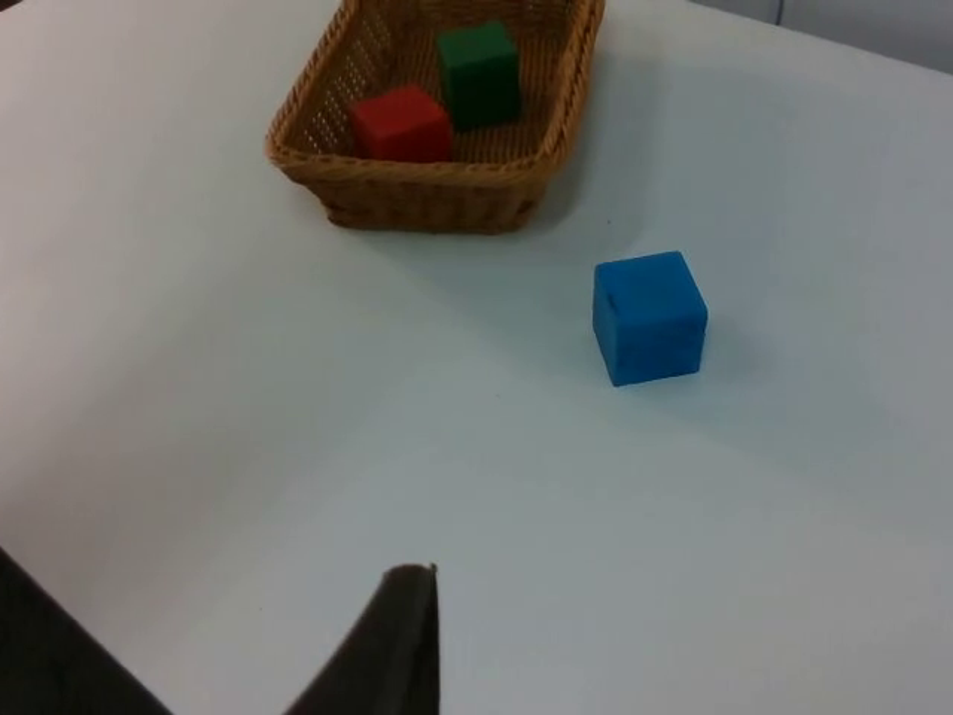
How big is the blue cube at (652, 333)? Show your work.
Real size ≈ 6.9 cm
Opposite edges: (639, 256), (661, 379)
Size in the image = √((661 − 639)² + (379 − 256)²) = 125 px
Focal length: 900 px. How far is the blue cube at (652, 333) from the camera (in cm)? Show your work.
Distance from the camera = focal length × real size / size in the image = 900 × 6.9 / 125 = 49.7 cm
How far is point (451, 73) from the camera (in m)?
0.625
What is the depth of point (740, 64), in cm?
70.6
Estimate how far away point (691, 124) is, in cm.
66.1
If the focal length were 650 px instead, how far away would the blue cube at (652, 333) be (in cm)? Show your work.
Distance from the camera = focal length × real size / size in the image = 650 × 6.9 / 125 = 35.9 cm
